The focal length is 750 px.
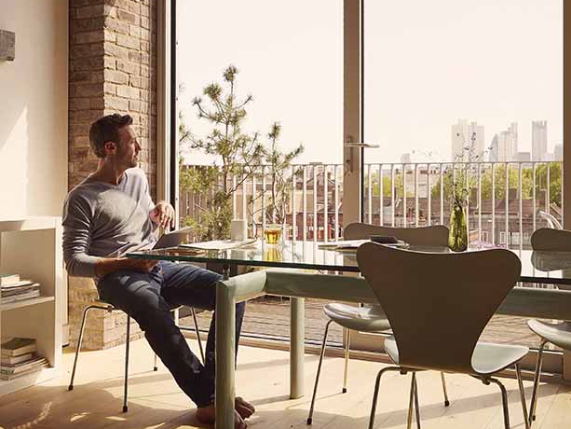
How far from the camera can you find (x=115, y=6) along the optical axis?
4326mm

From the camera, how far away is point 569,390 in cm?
355

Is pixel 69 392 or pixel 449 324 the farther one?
pixel 69 392

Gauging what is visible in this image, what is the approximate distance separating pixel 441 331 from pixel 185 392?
1.33 meters

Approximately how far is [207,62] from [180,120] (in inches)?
17.3

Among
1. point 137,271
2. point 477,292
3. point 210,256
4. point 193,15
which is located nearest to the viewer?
point 477,292

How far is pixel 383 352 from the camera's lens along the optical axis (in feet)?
13.4

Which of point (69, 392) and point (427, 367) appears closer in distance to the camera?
point (427, 367)

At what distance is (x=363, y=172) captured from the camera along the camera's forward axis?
13.5 ft

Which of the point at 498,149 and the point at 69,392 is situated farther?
the point at 498,149

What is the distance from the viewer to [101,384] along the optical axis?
3.64 metres

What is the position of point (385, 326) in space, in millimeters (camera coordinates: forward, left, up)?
(3030, -399, -447)

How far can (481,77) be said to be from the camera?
14.4ft

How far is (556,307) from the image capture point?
8.37 feet

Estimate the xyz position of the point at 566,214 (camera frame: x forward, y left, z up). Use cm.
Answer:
(361, -136, 0)

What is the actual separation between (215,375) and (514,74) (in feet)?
8.18

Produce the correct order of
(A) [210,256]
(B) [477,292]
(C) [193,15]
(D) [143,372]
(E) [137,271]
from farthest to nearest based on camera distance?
1. (C) [193,15]
2. (D) [143,372]
3. (E) [137,271]
4. (A) [210,256]
5. (B) [477,292]

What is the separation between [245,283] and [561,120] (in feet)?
5.85

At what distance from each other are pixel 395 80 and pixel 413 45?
9.6 inches

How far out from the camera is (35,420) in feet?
10.4

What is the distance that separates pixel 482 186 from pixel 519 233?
45 centimetres

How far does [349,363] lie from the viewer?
4.00m

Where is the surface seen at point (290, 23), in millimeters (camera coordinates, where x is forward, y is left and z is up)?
(5310, -34, 1367)
